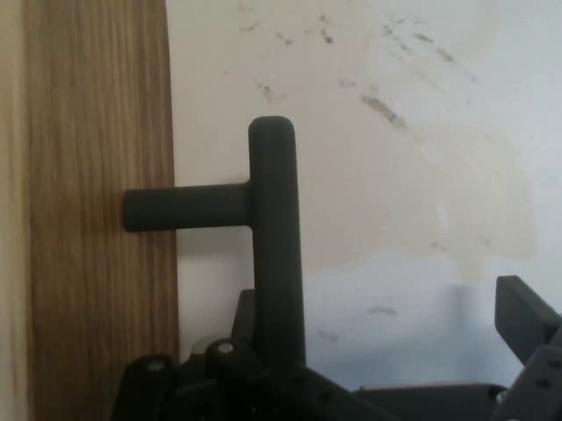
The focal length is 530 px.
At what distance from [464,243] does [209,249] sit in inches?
4.29

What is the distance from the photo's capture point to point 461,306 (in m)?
0.22

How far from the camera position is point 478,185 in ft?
0.74

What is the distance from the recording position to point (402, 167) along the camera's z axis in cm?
22.9

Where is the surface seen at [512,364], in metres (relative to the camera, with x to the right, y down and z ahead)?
(0.094, 0.063, 0.218)

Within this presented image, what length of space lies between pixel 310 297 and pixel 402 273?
4.1cm

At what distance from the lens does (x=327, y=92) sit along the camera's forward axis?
0.23 m

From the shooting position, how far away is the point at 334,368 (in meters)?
0.23

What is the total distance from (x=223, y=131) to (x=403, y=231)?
9.1 cm

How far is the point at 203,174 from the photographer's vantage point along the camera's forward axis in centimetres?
23.8

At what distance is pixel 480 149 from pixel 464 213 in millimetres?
28

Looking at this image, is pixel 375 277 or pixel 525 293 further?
pixel 375 277

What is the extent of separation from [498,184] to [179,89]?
0.14 meters

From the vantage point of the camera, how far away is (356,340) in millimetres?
226

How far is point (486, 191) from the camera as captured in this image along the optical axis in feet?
0.73

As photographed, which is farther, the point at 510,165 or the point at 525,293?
the point at 510,165

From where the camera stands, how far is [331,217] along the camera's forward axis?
9.07 inches

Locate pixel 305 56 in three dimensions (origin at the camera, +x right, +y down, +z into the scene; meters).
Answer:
(0.010, -0.068, 0.237)

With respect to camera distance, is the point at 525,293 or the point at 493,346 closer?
the point at 525,293

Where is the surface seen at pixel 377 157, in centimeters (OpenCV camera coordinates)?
(4.1, -2.3, 23.0)

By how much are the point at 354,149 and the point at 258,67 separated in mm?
57
